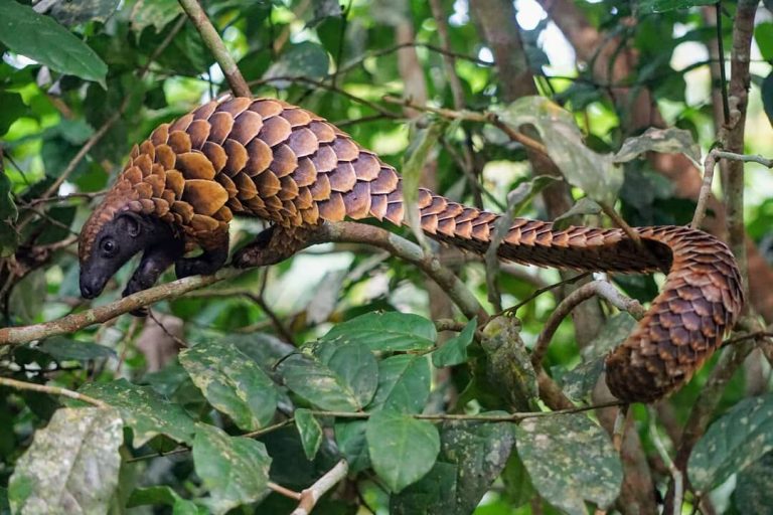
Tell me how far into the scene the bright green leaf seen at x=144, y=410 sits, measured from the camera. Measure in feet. 4.8 ft.
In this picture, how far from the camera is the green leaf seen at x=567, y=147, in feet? 4.4 ft.
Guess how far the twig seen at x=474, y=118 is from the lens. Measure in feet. 4.3 ft.
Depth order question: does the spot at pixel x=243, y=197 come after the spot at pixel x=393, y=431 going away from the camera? Yes.
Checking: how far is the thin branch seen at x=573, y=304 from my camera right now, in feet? 5.4 ft.
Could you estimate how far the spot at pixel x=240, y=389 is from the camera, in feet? 5.1 ft.
